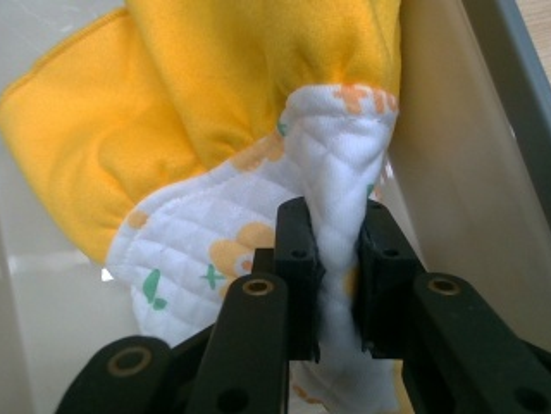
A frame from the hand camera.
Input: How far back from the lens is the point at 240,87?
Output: 11.9 centimeters
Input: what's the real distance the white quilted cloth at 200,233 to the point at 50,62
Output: 8.7 centimeters
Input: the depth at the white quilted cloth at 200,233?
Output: 12.5 centimeters
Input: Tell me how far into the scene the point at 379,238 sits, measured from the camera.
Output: 7.9 centimeters
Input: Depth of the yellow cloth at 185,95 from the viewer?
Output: 12.2 centimeters
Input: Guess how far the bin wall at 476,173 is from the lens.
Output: 11.0 centimeters
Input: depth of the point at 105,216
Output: 13.5 centimeters
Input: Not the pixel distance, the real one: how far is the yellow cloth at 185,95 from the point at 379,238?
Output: 8.0 centimeters
